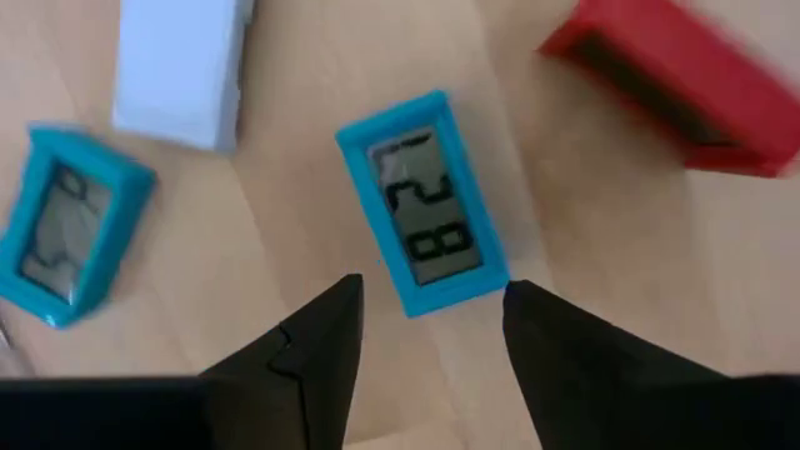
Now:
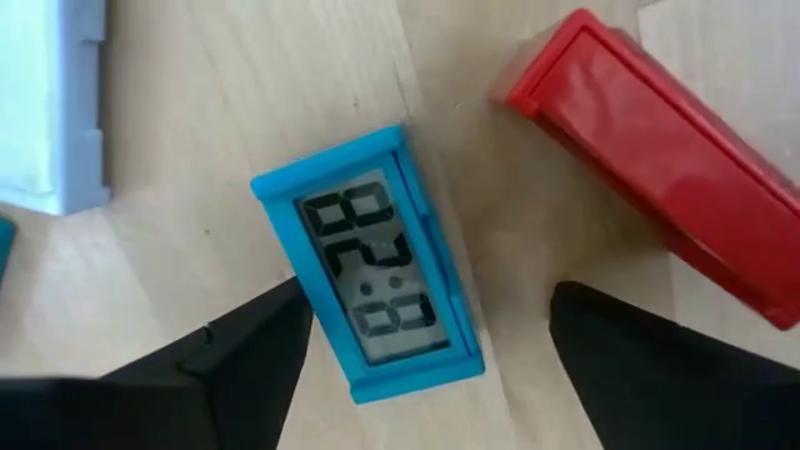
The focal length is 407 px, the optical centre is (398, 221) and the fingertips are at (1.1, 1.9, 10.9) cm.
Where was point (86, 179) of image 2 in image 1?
[228, 128]
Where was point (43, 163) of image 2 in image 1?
[203, 113]
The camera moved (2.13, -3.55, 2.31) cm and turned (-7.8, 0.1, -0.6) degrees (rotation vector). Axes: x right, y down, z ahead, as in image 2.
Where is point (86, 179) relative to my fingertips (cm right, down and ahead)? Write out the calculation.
In image 1: (228, 128)
Lens distortion: small
With the camera's turn undone = (228, 128) rotated by (7.8, -0.1, 0.6) degrees = (221, 65)
Disparity in x = 221 - 86 = 135 px
Pixels from centre = 221 - 398 = -177 px
Depth = (focal length × move right - pixels from centre × move ahead) / disparity = (407 × 2.13 - (-177) × 2.31) / 135 = (866.91 - (-408.87)) / 135 = 1275.78 / 135 = 9.5 cm
Right of the camera = (x - centre x) × depth / focal length = (86 - 398) × 9.5 / 407 = -7.3 cm
Down from the camera = (y - centre y) × depth / focal length = (179 - 221) × 9.5 / 407 = -1.0 cm
From the fingertips = (right, down, depth) - fingertips = (-7.3, -1.0, 9.5) - (1.1, 1.9, 10.9) = (-8.4, -2.9, -1.4) cm
Between the fingers? no
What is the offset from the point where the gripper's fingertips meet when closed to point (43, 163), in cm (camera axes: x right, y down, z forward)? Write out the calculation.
In image 1: (203, 113)
Lens distortion: small
With the camera's turn undone = (203, 113) rotated by (7.8, -0.1, 0.6) degrees = (194, 49)
Disparity in x = 194 - 43 = 151 px
Pixels from centre = 194 - 398 = -204 px
Depth = (focal length × move right - pixels from centre × move ahead) / disparity = (407 × 2.13 - (-204) × 2.31) / 151 = (866.91 - (-471.24)) / 151 = 1338.15 / 151 = 8.9 cm
Right of the camera ≈ -7.9 cm
Down from the camera ≈ -1.3 cm
From the fingertips = (right, down, depth) - fingertips = (-7.9, -1.3, 8.9) - (1.1, 1.9, 10.9) = (-9.0, -3.2, -2.0) cm
Between the fingers? no
